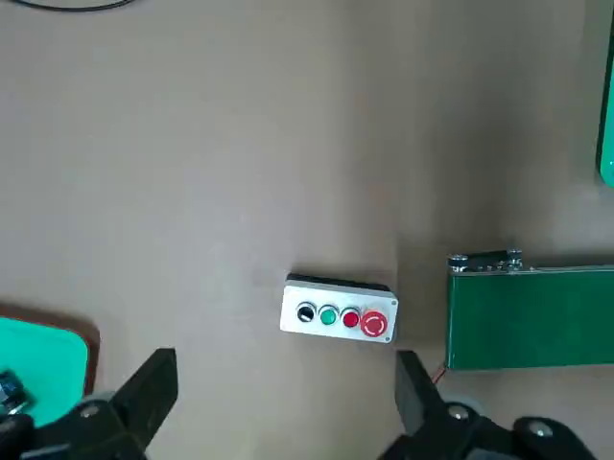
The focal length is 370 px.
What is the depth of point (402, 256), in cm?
60.8
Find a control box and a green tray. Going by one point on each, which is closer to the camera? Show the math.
Control box: at (329, 307), depth: about 54.6 cm
Green tray: at (48, 356), depth: about 61.6 cm
Depths: 54.6 < 61.6
Closer to the camera: control box
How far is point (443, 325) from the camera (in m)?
0.629
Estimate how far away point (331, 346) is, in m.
0.634
